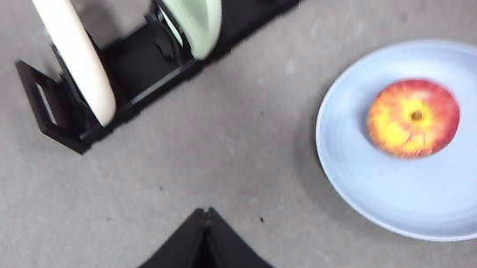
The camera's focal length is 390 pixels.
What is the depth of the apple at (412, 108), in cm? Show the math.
True span ≈ 7.3 cm
Endpoints: (412, 79), (412, 157)
Span in pixels = 157 − 79 = 78 px
Distance from the camera = focal length × true span ÷ span in pixels = 390 × 7.3 ÷ 78 = 36.5 cm
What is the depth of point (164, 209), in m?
0.450
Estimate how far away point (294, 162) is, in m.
0.424
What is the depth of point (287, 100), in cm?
45.2
